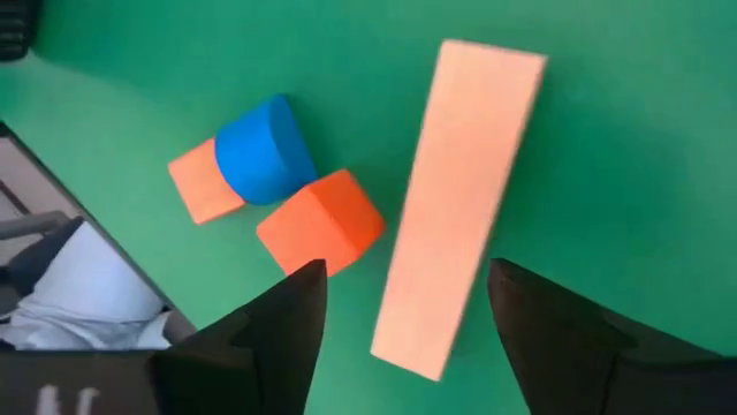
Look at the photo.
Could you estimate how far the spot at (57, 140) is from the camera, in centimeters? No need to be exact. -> 22 cm
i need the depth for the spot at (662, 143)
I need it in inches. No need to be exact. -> 4 in
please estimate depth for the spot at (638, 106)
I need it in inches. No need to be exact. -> 4 in
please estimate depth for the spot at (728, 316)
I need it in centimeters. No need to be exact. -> 12 cm
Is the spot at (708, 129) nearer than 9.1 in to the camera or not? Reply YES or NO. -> YES
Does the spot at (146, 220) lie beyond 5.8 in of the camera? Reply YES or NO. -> YES
